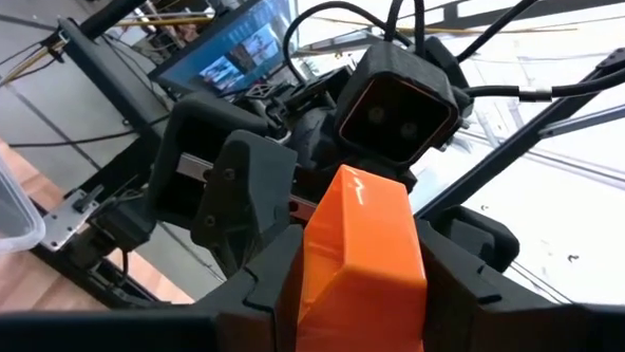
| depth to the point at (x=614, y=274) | 113.9 inches. |
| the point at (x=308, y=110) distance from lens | 11.0 inches. |
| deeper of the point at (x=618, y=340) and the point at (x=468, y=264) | The point at (x=468, y=264). |
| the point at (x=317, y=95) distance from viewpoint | 10.9 inches. |
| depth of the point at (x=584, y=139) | 103.2 inches. |
